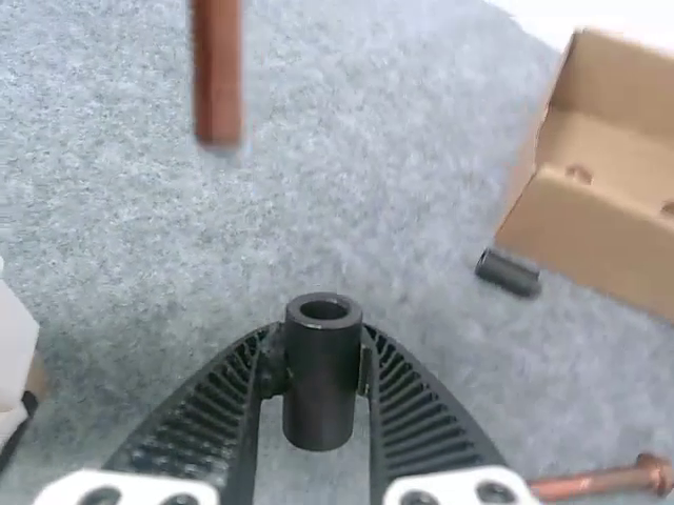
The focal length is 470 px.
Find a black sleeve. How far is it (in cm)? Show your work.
Pixel: (321, 392)
Edges: (321, 450), (323, 293)
Apparent span = √((323 - 321)² + (450 - 293)²) = 157 px
Real span ≈ 4.3 cm
Distance from the camera = focal length · real span / apparent span = 470 · 4.3 / 157 = 12.9 cm
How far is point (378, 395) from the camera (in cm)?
10.0
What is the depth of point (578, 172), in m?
0.34
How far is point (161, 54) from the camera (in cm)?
38.2
